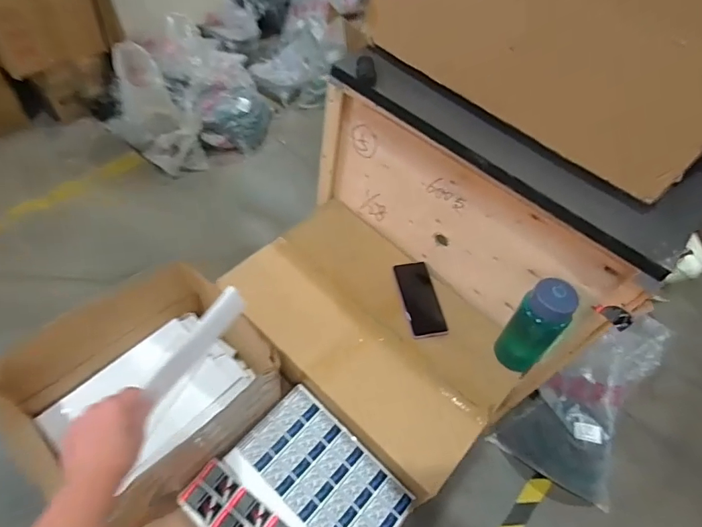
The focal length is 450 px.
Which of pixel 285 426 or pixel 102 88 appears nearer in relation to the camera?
pixel 285 426

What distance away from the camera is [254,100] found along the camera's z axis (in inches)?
75.13

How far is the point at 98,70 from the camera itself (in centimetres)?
183.3

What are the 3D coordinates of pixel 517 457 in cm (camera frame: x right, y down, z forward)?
(47.7, 55.6, 131.7)

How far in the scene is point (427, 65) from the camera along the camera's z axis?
756 millimetres

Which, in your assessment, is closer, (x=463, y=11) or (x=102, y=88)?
(x=463, y=11)

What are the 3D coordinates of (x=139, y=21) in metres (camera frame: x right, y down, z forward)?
(-0.921, -1.056, 1.956)

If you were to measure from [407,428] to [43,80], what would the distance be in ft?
6.324

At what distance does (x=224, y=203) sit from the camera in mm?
2058

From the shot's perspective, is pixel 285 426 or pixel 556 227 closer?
pixel 556 227

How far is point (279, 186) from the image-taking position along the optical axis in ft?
6.817

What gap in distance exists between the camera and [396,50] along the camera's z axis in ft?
2.535

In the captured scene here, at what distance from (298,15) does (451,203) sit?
2.084m

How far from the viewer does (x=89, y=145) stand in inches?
80.83

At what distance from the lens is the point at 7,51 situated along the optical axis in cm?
164.2

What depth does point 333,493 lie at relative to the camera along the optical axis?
756mm

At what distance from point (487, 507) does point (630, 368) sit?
64.3cm

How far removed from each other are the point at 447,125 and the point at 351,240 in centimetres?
32.6

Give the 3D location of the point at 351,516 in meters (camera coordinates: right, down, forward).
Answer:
(0.001, 0.410, 0.739)

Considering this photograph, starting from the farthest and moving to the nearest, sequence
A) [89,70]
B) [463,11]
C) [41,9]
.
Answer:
[89,70]
[41,9]
[463,11]

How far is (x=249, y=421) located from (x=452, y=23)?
2.407 feet

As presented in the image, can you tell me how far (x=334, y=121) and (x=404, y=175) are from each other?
17.8cm

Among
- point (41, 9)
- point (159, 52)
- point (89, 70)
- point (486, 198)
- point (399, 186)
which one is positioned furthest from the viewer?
point (159, 52)
